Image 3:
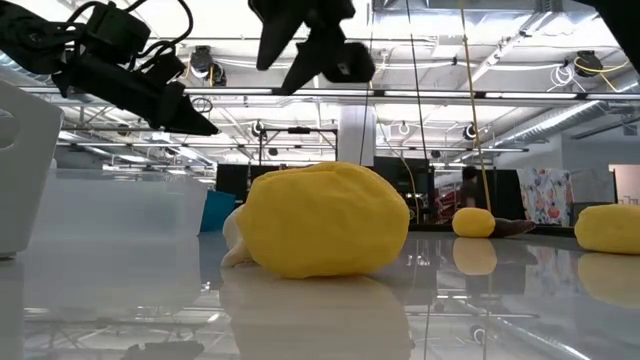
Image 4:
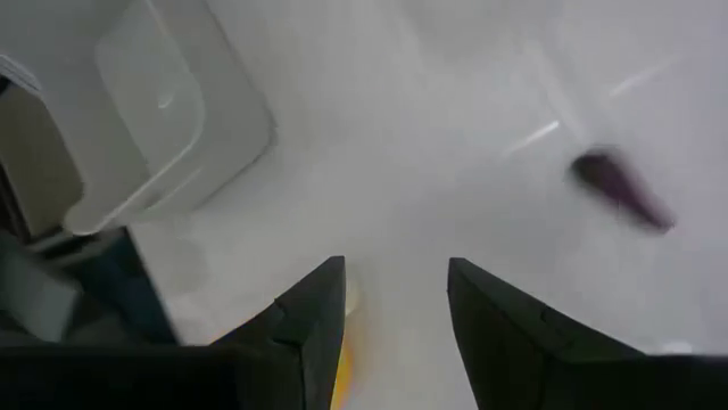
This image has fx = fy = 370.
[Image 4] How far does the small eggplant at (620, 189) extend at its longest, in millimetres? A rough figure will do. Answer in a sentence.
It's 60 mm long.
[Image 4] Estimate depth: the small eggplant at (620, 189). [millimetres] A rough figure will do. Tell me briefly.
Looks like 204 mm.
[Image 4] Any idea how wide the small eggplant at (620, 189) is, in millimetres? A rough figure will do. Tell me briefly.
21 mm wide.
